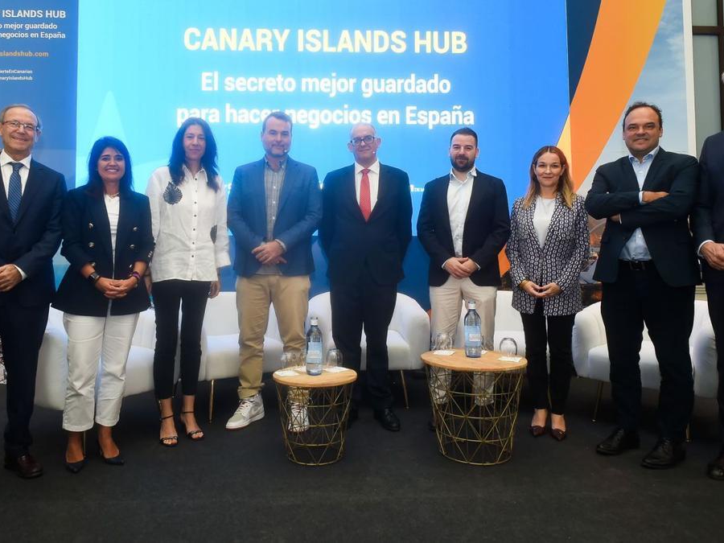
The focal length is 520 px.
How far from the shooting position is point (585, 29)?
4.36 m

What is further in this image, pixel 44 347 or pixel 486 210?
pixel 486 210

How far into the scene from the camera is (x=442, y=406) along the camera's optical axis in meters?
3.10

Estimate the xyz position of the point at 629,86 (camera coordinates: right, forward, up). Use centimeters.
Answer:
(216, 444, 151)

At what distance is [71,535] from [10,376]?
2.71ft

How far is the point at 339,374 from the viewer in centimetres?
241

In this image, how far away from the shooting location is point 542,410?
2.90m

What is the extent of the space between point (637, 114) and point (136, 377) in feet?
9.02

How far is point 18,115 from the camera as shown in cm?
209

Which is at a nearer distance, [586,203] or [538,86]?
[586,203]

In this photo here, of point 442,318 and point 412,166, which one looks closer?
point 442,318

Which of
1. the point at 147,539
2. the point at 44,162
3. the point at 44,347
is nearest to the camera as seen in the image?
the point at 147,539

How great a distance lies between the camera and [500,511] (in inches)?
76.5

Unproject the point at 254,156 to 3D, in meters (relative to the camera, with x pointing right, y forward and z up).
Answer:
(-0.86, 4.10, 0.92)

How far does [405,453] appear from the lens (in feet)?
8.30

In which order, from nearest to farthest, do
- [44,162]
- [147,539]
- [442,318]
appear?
[147,539]
[442,318]
[44,162]

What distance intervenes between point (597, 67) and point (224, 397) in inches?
153

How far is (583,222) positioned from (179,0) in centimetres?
342

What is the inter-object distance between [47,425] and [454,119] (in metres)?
3.60

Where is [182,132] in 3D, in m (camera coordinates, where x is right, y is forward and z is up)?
(-0.94, 2.64, 0.72)

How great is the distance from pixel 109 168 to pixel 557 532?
7.61 feet

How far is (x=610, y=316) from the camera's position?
8.45 ft

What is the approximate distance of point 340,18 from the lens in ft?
13.8
